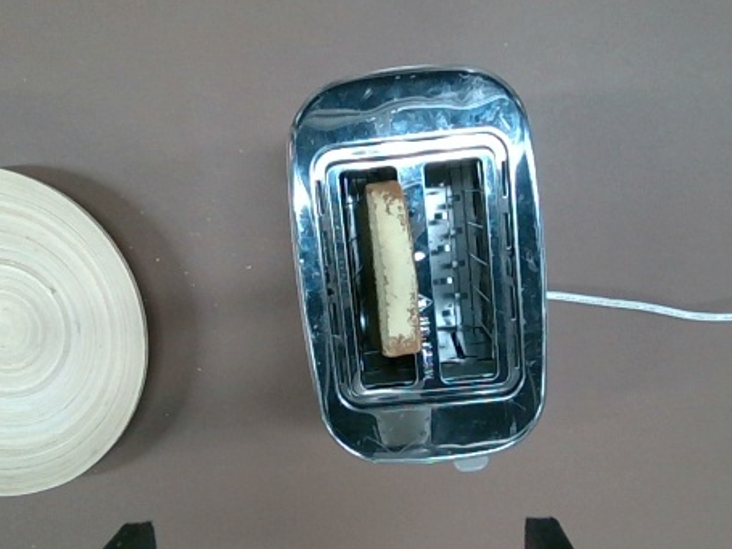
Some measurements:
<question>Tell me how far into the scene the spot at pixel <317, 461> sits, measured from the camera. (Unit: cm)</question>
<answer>60 cm</answer>
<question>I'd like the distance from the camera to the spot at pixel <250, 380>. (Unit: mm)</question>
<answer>594 mm</answer>
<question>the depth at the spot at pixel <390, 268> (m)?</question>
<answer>0.37 m</answer>
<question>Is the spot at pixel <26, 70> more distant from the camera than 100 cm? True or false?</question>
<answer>False</answer>
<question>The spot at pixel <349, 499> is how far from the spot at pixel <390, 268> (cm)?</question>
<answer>32 cm</answer>
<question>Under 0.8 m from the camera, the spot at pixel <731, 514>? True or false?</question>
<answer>True</answer>
